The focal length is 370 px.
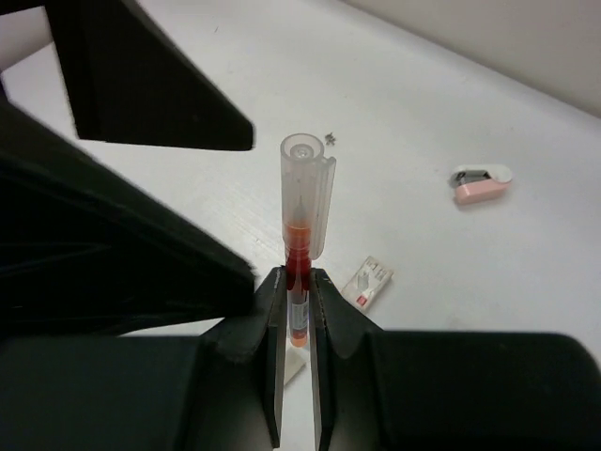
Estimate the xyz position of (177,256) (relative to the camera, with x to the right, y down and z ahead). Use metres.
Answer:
(-0.024, 0.007, 0.074)

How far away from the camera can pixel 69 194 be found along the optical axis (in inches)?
2.37

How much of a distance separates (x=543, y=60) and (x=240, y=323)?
596mm

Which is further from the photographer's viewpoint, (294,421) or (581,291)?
(581,291)

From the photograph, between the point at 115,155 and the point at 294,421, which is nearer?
the point at 294,421

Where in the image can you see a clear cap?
(302,202)

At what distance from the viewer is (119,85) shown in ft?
0.475

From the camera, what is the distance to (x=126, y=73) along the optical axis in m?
0.142

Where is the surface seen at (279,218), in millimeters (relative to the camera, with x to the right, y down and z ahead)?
(-21, -6, 430)

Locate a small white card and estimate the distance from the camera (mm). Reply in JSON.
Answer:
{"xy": [368, 282], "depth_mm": 374}

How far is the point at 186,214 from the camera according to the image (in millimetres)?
435

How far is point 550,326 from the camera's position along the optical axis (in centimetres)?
36.1

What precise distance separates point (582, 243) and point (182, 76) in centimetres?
45.2

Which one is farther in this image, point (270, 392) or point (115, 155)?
point (115, 155)

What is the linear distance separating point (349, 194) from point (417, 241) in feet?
0.310

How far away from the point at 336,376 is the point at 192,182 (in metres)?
0.430

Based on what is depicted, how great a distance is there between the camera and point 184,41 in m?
0.596

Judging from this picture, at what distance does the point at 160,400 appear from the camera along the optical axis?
0.033 metres

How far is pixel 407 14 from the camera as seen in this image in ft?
1.919
